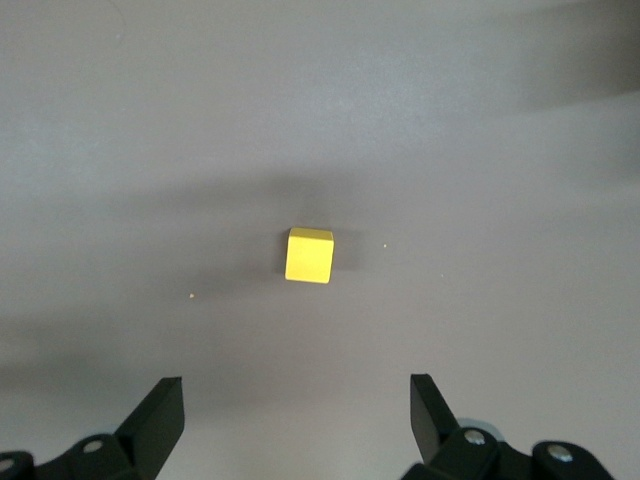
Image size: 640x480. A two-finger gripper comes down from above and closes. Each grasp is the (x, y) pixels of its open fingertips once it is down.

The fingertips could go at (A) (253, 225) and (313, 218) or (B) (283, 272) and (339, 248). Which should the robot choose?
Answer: B

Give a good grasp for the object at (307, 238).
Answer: [[279, 249], [339, 254]]

